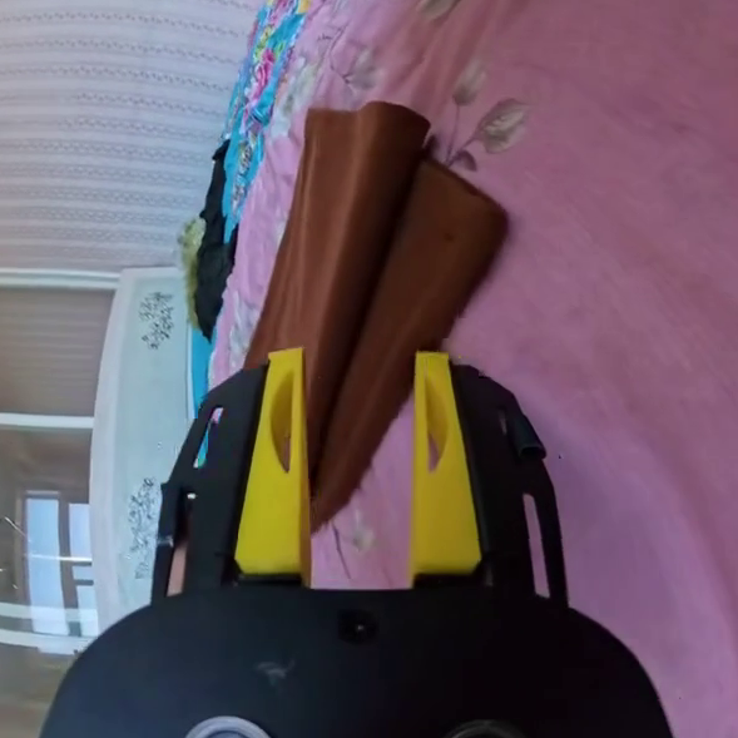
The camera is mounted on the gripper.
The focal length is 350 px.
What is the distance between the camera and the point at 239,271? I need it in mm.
About 559 millimetres from the camera.

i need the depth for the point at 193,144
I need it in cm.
About 129.0 centimetres from the camera.

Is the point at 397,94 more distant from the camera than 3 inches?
Yes.

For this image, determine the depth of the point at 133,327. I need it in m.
That's 1.500 metres.

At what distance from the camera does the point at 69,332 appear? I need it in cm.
Somewhere near 145.9 centimetres.

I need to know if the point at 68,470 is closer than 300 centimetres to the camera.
Yes.

